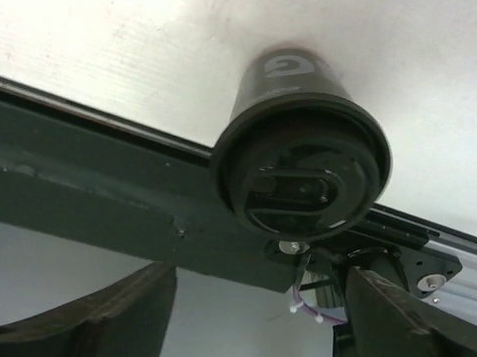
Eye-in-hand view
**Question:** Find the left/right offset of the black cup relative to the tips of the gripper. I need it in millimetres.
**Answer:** 22 right

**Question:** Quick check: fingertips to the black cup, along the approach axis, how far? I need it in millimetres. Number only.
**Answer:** 20

